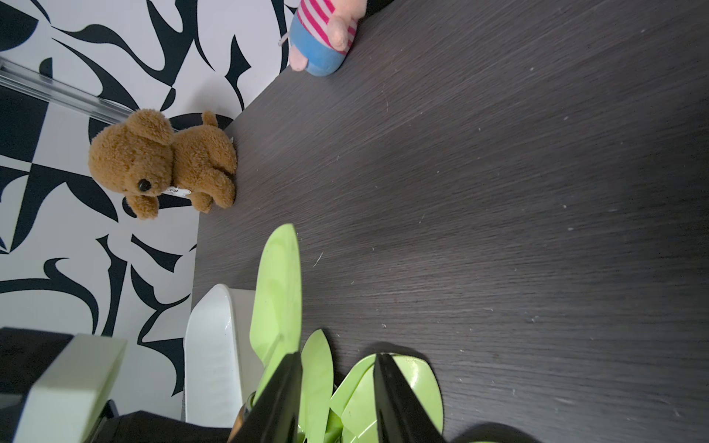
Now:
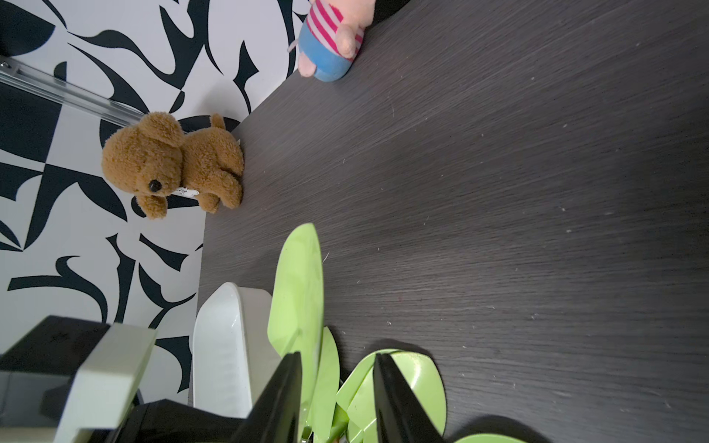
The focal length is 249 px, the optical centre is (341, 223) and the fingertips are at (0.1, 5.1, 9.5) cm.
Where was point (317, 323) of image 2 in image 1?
[297, 327]
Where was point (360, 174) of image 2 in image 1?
[354, 171]
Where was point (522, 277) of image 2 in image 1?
[521, 277]
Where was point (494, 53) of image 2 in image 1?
[492, 43]
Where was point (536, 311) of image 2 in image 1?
[537, 314]
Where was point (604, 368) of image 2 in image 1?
[609, 374]
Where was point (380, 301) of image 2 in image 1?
[374, 303]
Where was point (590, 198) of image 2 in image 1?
[593, 194]
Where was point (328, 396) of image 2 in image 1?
[321, 402]
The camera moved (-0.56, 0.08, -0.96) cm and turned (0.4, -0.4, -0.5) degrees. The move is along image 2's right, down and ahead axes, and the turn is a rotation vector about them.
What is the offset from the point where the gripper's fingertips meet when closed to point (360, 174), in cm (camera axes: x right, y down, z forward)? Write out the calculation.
Match in image 1: (354, 171)
Lens distortion: small
Corrected for the turn = (354, 171) rotated by (-0.4, 0.4, 0.5) degrees = (356, 173)
Shift in x = 356 - 360 = -4 px, too small to triangulate
Depth by eye: about 30.6 cm
Right of the camera: about 2.3 cm
Down from the camera: about -5.6 cm
From the fingertips = (right, down, depth) - fingertips = (2.3, -5.6, 30.6) - (0.1, 5.1, 9.5) = (2.2, -10.7, 21.1) cm
Between the fingers? no
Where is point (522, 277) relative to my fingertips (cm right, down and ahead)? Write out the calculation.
Match in image 1: (521, 277)
Lens distortion: small
Corrected for the turn = (521, 277) rotated by (-0.4, 0.4, 0.5) degrees = (523, 281)
Shift in y = 281 - 277 = 4 px, too small to triangulate
Depth by eye: about 18.1 cm
Right of the camera: about 13.2 cm
Down from the camera: about 3.6 cm
From the fingertips = (right, down, depth) - fingertips = (13.2, 3.6, 18.1) - (0.1, 5.1, 9.5) = (13.1, -1.5, 8.6) cm
Between the fingers? no
